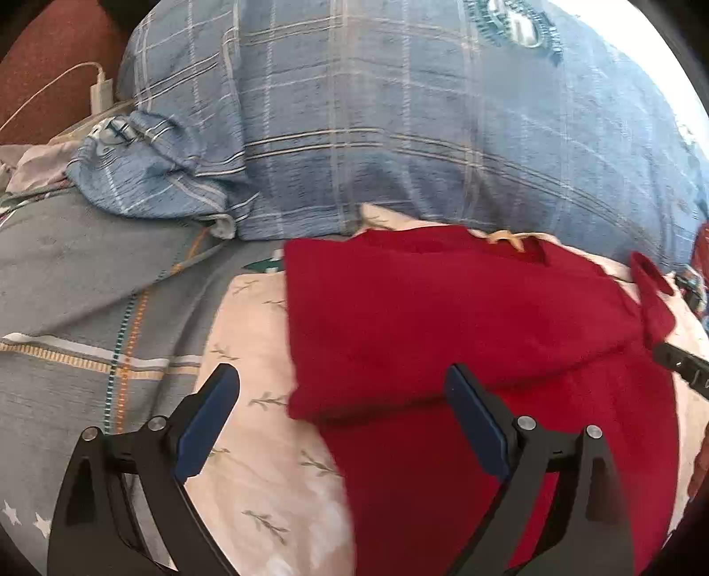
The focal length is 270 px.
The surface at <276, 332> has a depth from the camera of 18.9 cm.
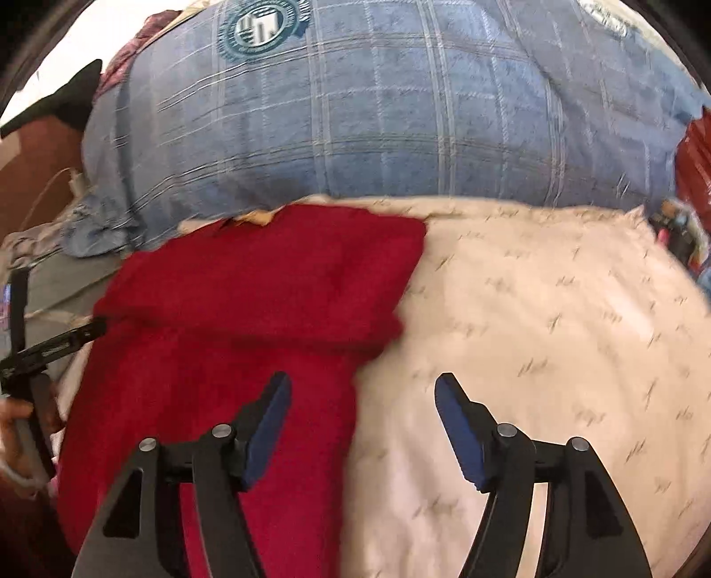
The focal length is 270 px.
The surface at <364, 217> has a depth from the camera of 25.3 cm.
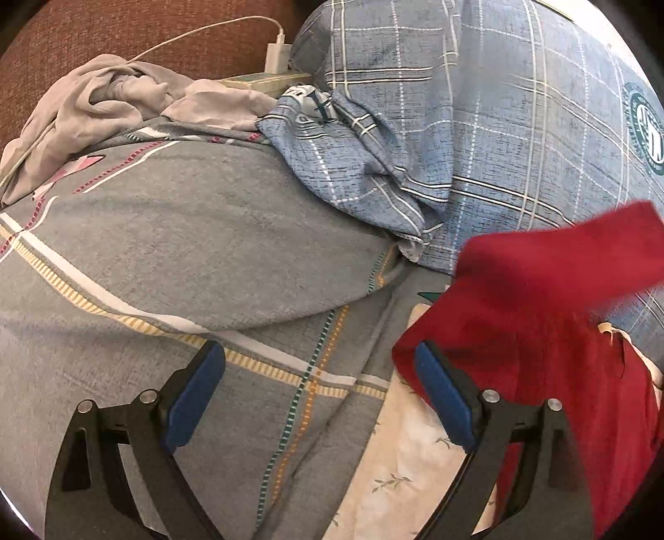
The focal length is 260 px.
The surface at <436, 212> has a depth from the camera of 25.7 cm.
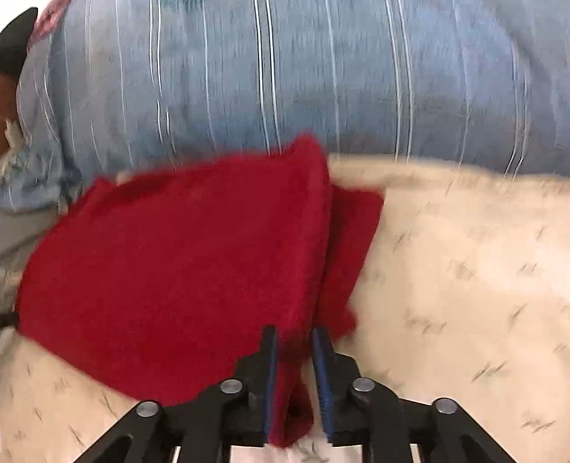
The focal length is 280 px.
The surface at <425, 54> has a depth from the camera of 23.2 cm.
